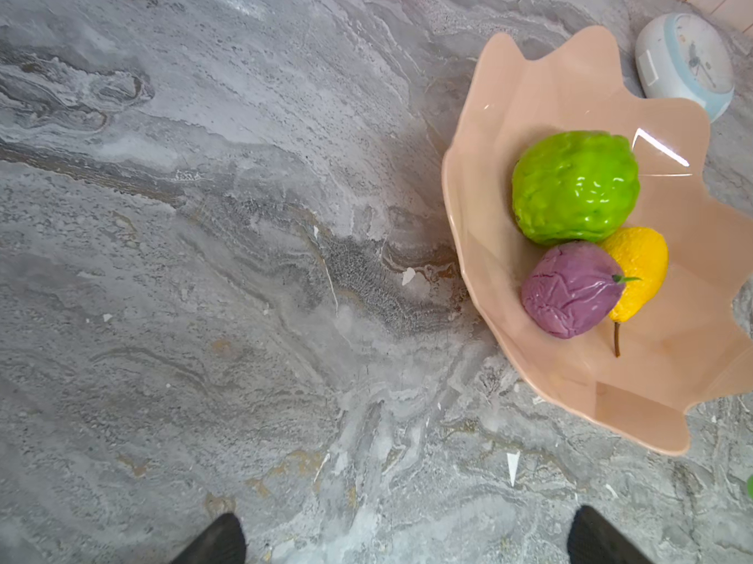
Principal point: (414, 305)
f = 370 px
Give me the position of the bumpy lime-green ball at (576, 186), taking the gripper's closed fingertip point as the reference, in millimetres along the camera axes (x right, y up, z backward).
(100, 123, -121)
